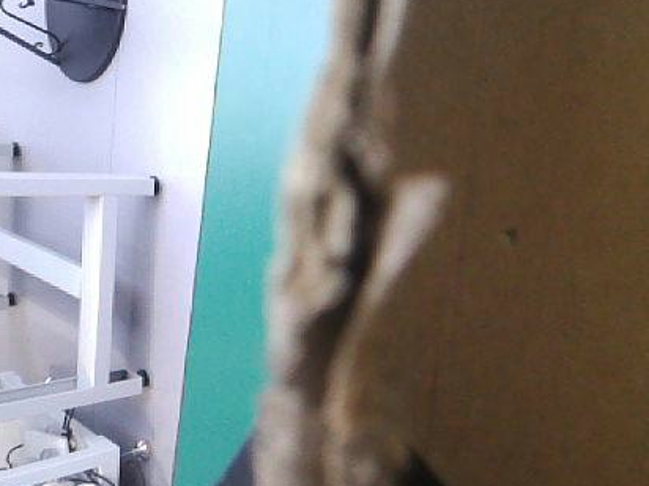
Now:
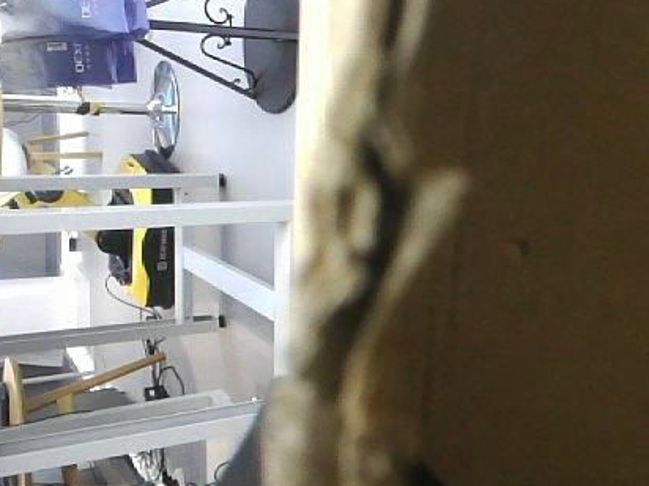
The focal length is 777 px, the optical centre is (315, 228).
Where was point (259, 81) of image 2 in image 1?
[64, 46]
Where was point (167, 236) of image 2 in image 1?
out of view
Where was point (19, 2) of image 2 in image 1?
out of view
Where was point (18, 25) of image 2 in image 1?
out of view
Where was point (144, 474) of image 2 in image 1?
out of view
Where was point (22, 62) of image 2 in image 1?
out of view
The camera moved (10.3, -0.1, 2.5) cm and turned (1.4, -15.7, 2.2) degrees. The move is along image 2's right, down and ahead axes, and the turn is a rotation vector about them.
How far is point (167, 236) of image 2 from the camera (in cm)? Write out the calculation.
Match in image 1: out of view, so can't triangulate
Depth ≈ 467.6 cm
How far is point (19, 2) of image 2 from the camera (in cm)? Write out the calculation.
Match in image 1: out of view, so can't triangulate
Depth ≈ 290.8 cm
